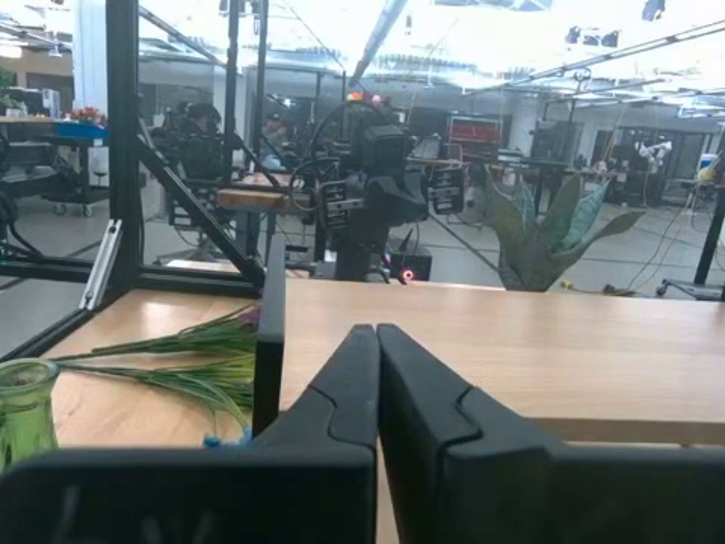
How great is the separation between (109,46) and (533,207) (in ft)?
1.996

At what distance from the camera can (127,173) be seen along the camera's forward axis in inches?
27.63

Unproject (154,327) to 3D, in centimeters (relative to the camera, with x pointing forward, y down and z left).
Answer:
(62.1, 7.2, 27.3)

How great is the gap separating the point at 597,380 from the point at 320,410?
0.248m

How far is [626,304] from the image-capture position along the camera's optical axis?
0.435 metres

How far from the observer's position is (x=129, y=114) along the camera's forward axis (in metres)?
0.681

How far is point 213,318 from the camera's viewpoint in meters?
0.672

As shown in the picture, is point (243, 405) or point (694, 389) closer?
point (694, 389)

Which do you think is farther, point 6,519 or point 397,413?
point 397,413

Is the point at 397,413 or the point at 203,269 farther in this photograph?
the point at 203,269

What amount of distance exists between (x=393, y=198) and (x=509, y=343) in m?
0.296

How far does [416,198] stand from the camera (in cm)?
56.6

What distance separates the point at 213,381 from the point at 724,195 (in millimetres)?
3509

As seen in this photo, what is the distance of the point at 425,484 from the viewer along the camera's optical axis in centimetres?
6.8

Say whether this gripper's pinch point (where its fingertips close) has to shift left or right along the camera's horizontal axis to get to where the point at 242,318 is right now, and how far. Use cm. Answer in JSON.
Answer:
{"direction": "left", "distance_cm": 14.8}

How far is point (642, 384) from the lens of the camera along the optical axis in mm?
275

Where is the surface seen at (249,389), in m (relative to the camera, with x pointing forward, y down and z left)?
(0.465, 0.113, 0.109)

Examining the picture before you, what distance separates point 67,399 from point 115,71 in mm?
470

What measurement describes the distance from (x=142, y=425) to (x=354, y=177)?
0.363 metres

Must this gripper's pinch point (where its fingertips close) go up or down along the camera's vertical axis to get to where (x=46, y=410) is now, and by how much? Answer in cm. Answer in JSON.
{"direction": "down", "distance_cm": 5.7}

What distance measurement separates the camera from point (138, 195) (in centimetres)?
71.3

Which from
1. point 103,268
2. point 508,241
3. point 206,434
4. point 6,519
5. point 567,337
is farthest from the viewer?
point 103,268

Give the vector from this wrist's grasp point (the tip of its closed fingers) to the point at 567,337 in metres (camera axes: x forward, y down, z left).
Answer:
(0.224, 0.025, -0.133)

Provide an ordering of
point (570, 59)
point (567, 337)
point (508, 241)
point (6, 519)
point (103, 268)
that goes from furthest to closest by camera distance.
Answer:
point (570, 59) > point (103, 268) > point (508, 241) > point (567, 337) > point (6, 519)

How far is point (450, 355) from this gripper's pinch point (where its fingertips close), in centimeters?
17.8

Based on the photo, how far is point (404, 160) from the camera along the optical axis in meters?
0.614

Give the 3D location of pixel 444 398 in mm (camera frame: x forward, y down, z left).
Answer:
(74, 19, -12)
